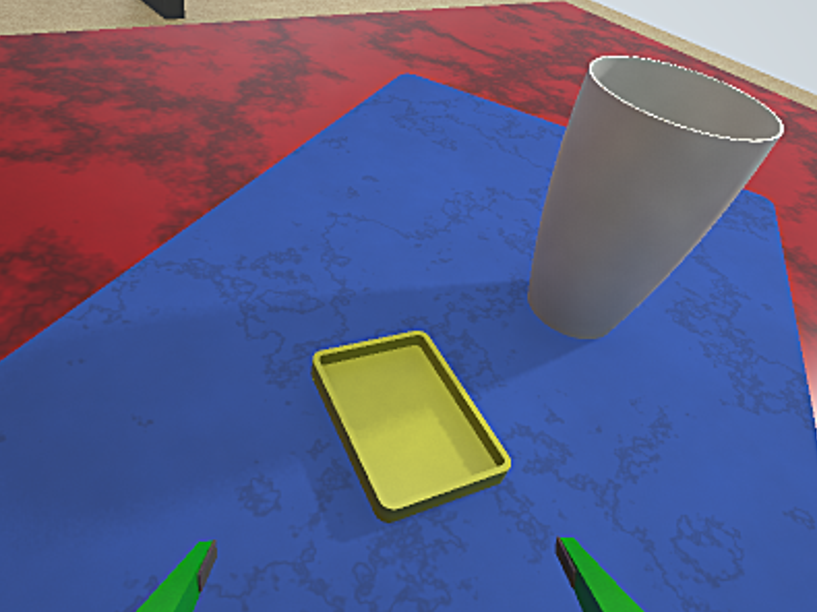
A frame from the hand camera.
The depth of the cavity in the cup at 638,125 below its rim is 13.8 centimetres.
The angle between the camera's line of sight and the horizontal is 41 degrees.
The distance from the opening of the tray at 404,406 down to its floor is 0.8 centimetres.
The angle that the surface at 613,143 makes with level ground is 88 degrees.
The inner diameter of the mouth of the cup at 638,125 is 9.0 centimetres.
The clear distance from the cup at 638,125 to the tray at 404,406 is 7.9 centimetres.
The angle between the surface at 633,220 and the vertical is 6 degrees.
